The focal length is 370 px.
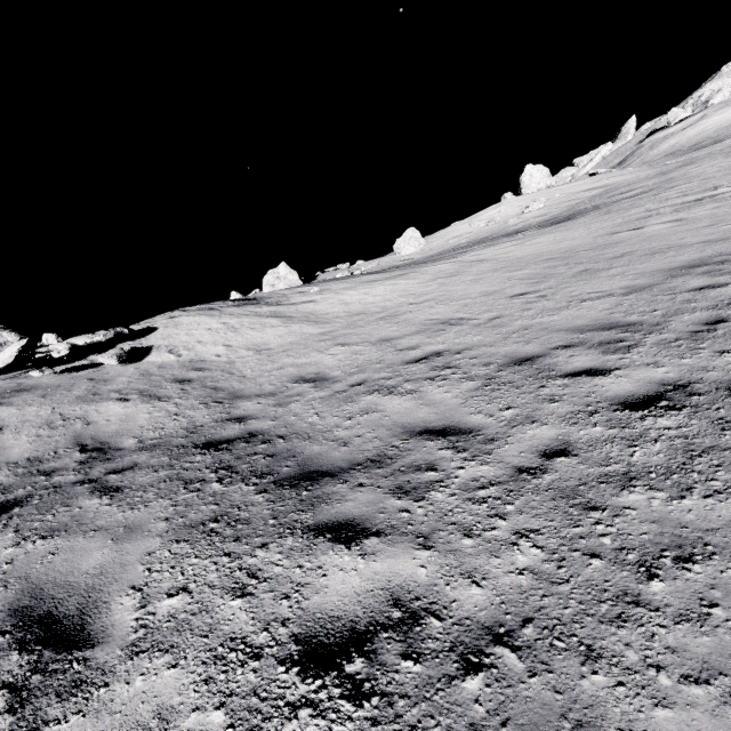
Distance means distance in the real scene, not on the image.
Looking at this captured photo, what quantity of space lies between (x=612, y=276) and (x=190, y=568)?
10939mm

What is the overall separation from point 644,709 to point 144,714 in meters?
2.86

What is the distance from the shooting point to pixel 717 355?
4.75 metres

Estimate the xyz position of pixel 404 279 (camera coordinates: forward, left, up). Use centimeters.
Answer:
(1769, -191, 417)

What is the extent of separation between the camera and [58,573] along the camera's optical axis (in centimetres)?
354

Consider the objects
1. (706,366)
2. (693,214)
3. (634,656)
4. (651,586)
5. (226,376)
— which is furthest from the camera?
(693,214)

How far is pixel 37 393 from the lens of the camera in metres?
9.11

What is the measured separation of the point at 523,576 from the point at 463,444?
184cm

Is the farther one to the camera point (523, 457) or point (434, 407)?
point (434, 407)

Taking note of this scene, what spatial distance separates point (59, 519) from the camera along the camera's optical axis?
443cm

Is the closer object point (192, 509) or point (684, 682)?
point (684, 682)

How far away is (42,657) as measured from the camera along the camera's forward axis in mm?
2777

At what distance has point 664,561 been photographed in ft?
8.12

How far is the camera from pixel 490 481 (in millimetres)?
3705

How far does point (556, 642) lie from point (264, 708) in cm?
181

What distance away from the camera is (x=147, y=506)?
440cm

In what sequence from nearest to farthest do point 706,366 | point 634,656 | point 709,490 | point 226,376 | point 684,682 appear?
point 684,682, point 634,656, point 709,490, point 706,366, point 226,376

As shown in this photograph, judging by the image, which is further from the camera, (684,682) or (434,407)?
(434,407)

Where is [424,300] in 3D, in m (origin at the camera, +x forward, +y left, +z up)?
(13.06, -2.10, 2.31)

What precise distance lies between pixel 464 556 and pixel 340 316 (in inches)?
457

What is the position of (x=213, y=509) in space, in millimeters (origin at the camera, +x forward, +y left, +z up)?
(4117, 1718, -1628)

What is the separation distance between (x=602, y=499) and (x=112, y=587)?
437 centimetres

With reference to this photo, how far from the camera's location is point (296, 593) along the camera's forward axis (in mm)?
2883
